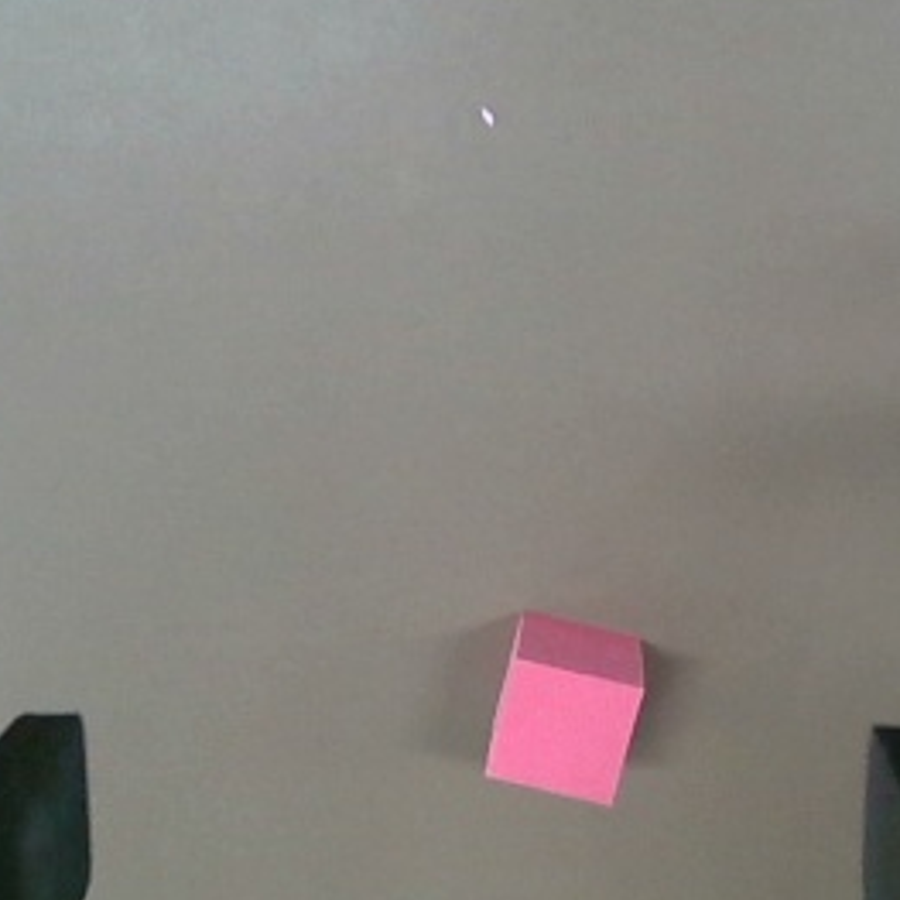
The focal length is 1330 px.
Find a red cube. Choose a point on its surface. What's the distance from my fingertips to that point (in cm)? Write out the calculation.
Where the fingertips would meet: at (478, 793), depth ≈ 16.4 cm
Red cube: at (569, 706), depth ≈ 59.8 cm
Forward = object depth - fingertip depth = 59.8 - 16.4 = 43.4 cm
Right of the fingertips ≈ 1.4 cm
Down from the fingertips ≈ 12.5 cm
Straight-line distance = √(forward² + right² + down²) = √(43.4² + 1.4² + 12.5²) = 45.2 cm
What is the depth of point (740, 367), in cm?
63.3
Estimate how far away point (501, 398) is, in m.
0.64
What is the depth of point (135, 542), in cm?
64.7
